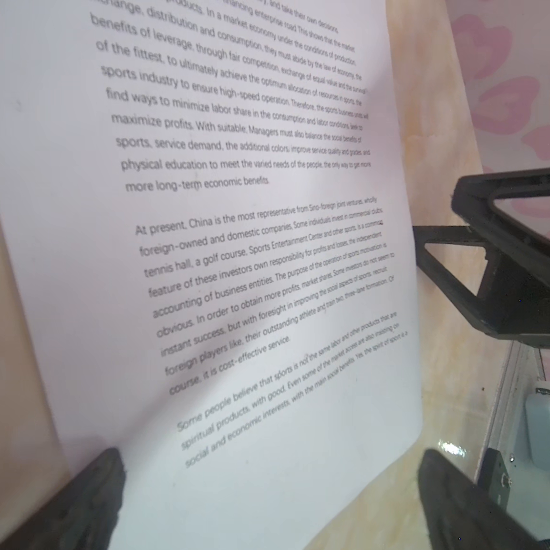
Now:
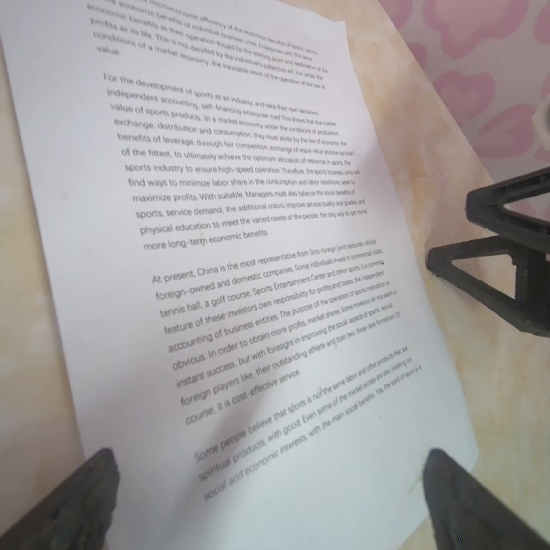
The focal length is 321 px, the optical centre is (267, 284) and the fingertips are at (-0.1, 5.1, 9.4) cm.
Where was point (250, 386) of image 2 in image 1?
[238, 354]
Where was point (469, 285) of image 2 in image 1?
[434, 272]
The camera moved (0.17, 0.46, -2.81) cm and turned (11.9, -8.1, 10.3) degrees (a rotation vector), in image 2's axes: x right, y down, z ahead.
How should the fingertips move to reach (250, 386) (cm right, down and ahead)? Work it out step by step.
Match in image 1: (238, 354)
Lens distortion: small, but non-square pixels can throw off triangulation
Estimated depth ≈ 13.3 cm
Right of the camera ≈ -0.7 cm
Down from the camera ≈ 4.0 cm
From the fingertips = (right, down, depth) − fingertips = (-0.7, 4.0, 13.3) − (-0.1, 5.1, 9.4) = (-0.6, -1.1, 3.9) cm
Between the fingers? no
